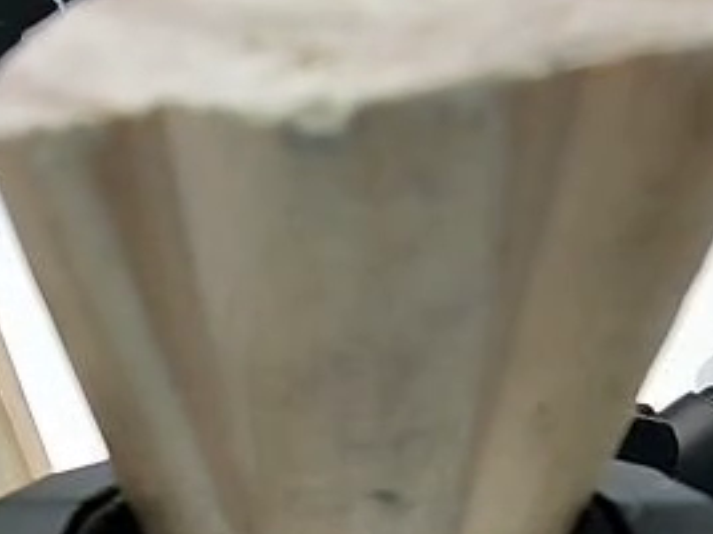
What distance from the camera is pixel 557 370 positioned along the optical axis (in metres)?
0.06

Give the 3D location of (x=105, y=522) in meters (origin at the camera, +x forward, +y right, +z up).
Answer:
(0.070, -0.023, -0.023)

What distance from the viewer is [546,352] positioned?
0.06 meters

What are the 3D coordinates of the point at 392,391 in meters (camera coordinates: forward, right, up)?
(0.060, 0.003, -0.009)

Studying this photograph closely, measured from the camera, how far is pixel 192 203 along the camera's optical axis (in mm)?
53

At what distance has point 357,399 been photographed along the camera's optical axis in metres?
0.06

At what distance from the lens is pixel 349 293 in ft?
0.18

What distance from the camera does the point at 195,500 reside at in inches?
2.74

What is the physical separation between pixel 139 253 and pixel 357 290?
0.049 ft

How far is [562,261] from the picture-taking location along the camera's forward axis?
5.7cm

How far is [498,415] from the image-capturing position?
0.06 meters

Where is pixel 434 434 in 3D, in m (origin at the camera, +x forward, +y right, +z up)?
(0.063, 0.006, -0.013)

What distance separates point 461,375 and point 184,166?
0.081 feet

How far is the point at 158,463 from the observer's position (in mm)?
68
